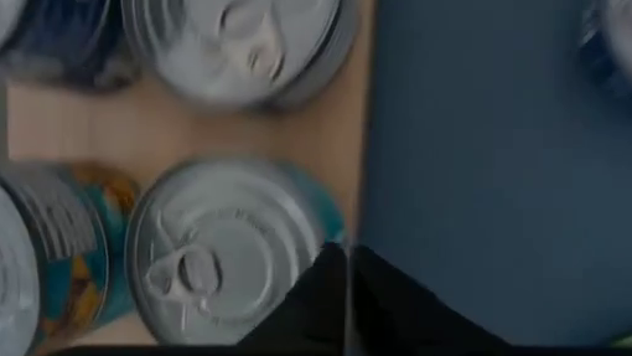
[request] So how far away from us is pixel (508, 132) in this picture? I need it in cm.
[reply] 18.4
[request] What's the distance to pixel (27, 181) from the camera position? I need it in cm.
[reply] 14.7
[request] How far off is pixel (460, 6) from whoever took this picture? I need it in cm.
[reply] 19.0
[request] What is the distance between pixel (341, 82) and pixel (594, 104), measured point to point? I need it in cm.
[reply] 11.1
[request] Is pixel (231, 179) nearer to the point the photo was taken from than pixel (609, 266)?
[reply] Yes
